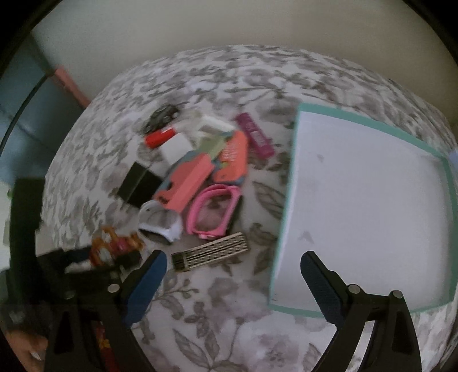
Question: Point to a gold patterned bar. Not visible? Then just say 'None'.
Answer: 212,252

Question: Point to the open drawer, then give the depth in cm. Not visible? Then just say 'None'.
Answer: None

Question: Find a red cylinder. Give the pixel, then the depth in cm. Not visible? Then just say 'None'.
Answer: 159,137, 23.6 cm

Question: Can the camera see the black box right now? True or false?
Answer: true

